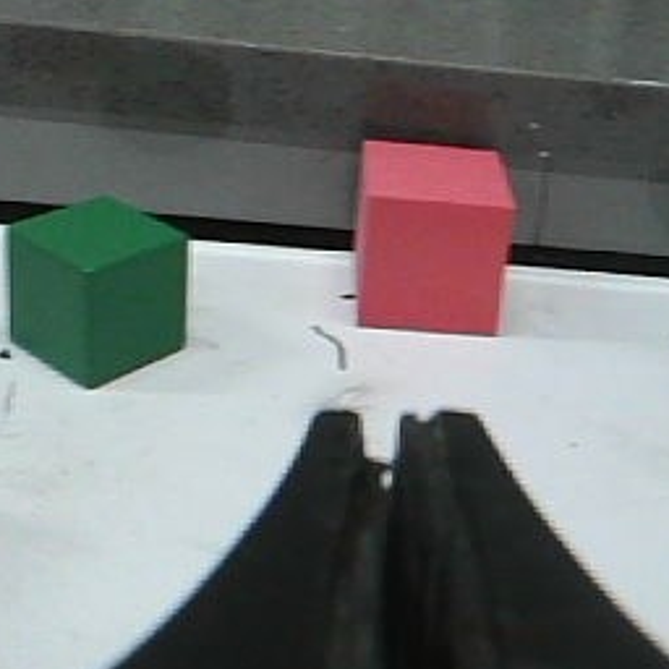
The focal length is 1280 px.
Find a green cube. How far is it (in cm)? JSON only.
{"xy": [97, 270], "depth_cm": 44.4}
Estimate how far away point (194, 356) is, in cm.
48.8
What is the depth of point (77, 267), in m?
0.44
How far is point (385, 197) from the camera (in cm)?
50.0
